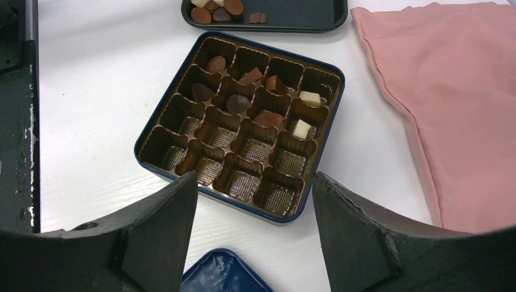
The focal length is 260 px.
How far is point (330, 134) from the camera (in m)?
0.330
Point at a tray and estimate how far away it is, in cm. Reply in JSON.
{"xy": [253, 162], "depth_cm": 27.3}
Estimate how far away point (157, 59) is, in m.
0.378
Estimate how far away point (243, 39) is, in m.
0.313
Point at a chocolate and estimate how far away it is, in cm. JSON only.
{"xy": [255, 72], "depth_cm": 33.4}
